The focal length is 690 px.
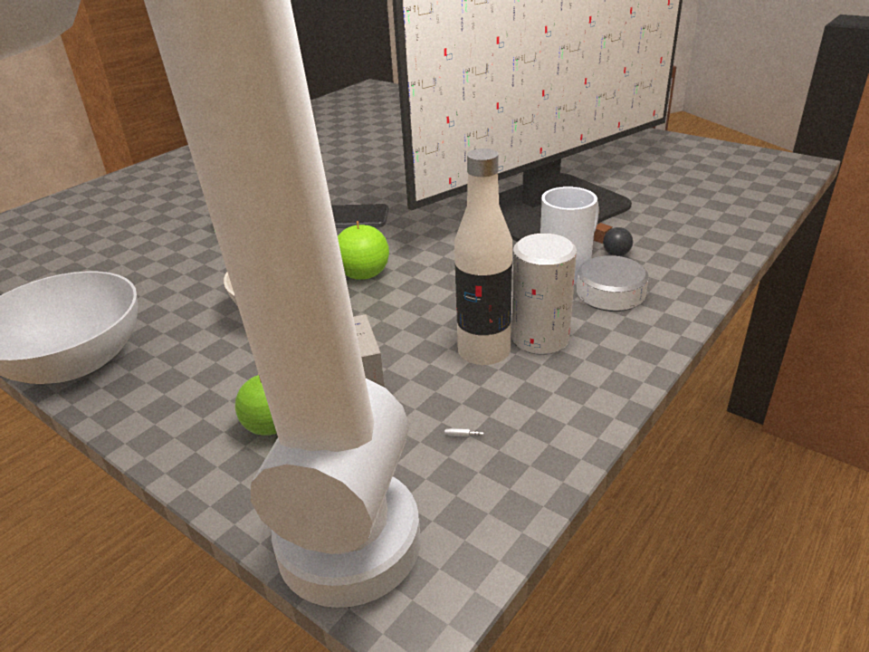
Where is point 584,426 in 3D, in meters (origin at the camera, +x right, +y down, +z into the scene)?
(0.147, 0.098, 0.677)

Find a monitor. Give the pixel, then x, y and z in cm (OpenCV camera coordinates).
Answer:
(527,91), at (12.7, -32.0, 94.4)

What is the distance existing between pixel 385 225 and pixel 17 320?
0.51 meters

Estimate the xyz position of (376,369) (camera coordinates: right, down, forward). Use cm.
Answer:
(-5.6, 4.2, 66.1)

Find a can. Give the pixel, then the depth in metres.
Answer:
[612,283], 0.826 metres

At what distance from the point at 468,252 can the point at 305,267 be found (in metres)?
0.32

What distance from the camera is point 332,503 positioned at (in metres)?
0.47

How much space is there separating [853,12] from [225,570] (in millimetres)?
3445

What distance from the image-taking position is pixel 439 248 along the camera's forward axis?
994 millimetres

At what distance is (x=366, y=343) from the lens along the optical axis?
0.66 metres

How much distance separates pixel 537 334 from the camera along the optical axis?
756 millimetres

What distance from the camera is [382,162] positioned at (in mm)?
1281

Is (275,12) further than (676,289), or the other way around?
(676,289)

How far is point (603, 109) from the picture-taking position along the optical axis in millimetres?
1048

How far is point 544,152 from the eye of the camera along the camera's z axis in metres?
1.01

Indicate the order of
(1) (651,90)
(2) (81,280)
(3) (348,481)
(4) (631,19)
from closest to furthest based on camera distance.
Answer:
(3) (348,481) → (2) (81,280) → (4) (631,19) → (1) (651,90)

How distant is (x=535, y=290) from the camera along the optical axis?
28.55 inches

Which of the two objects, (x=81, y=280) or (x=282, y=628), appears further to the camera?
(x=282, y=628)

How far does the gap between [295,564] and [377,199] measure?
737 mm
